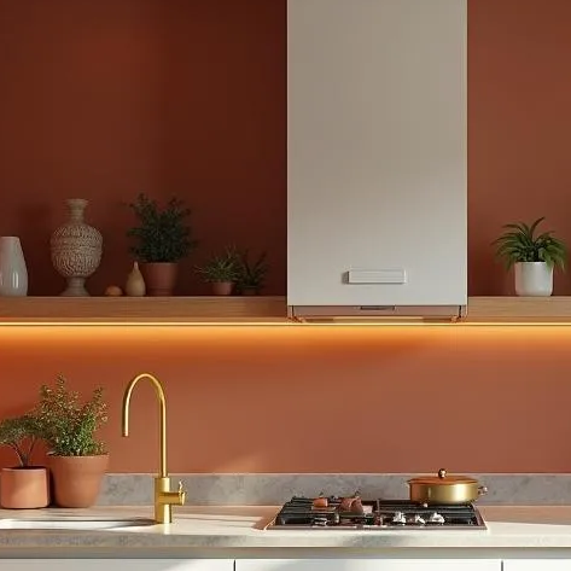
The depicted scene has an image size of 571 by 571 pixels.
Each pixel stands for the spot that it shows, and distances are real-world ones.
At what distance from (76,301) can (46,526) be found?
665 millimetres

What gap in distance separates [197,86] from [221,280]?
2.13 ft

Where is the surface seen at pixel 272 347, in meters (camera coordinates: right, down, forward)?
(-0.04, 0.19, 4.19)

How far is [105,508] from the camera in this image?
4.12m

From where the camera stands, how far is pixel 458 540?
337 centimetres

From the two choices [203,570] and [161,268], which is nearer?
[203,570]

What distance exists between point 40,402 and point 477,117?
1.60 meters

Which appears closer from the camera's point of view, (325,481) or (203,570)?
(203,570)

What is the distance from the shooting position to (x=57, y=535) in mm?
3461

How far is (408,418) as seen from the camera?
163 inches

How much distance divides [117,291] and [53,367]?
0.39 m

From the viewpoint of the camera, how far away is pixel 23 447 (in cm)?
420

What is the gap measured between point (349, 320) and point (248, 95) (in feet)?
2.66

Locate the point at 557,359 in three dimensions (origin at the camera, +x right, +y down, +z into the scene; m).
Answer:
(0.83, 0.22, 4.10)

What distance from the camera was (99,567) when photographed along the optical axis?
3454 mm

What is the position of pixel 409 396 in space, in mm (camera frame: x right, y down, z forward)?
(382, 341, 4133)

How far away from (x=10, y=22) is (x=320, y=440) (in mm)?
1597

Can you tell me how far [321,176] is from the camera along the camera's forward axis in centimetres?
378

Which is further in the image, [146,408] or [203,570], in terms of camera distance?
[146,408]

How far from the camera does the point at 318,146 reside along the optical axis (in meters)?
3.79

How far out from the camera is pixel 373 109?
379cm
